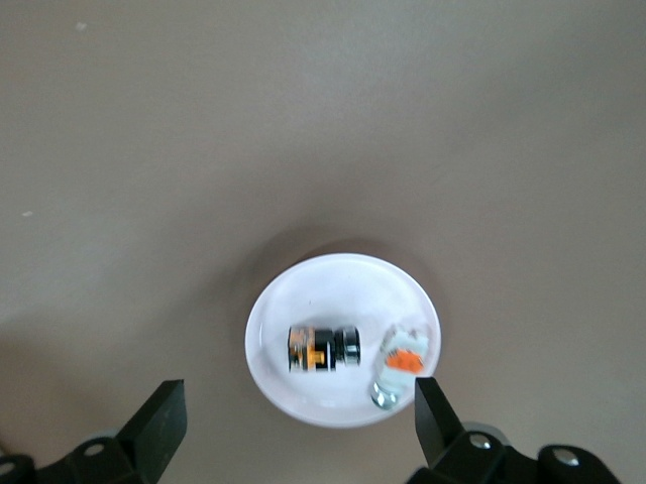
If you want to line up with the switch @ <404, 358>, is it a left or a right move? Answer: Right
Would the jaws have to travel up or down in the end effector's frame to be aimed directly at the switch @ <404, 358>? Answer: Down
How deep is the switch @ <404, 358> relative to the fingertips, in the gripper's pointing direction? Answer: 192 mm
